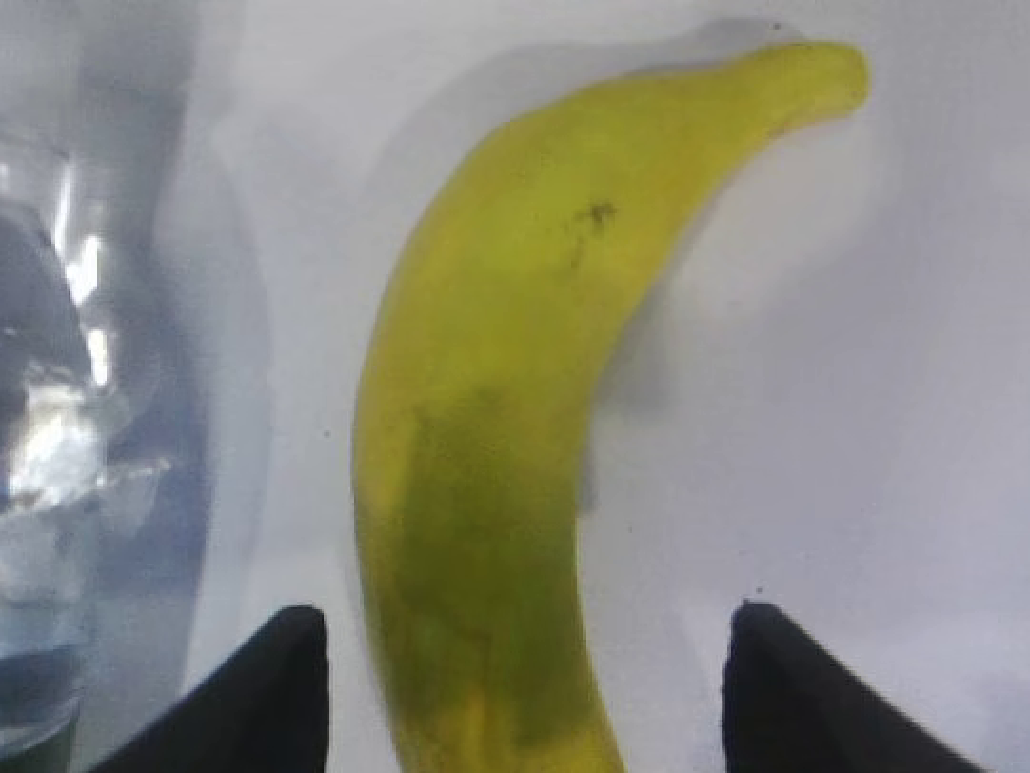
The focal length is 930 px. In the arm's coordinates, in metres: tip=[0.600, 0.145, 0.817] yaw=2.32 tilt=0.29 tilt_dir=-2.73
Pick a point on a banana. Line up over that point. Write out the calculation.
Banana: pixel (534, 256)
Spot straight below the gripper: (525, 662)
Error right in the image ~ 0.002 m
Error up in the image ~ 0.054 m
Image right, in the arm's axes = (cos(yaw), sin(yaw)) = (cos(2.32), sin(2.32)) = (-0.681, 0.732)
Image up, in the arm's axes = (-sin(yaw), cos(yaw)) = (-0.732, -0.681)
Move = error right * image right + error up * image up = 0.002 * (-0.681, 0.732) + 0.054 * (-0.732, -0.681) = (-0.041, -0.035) m
Target = tip + move = (0.600, 0.145) + (-0.041, -0.035) = (0.559, 0.110) m
Length of the move = sqrt((-0.041)**2 + (-0.035)**2) = 0.054 m
Lined up to begin with (within 0.02 m)? 0.054 >= 0.02, so no
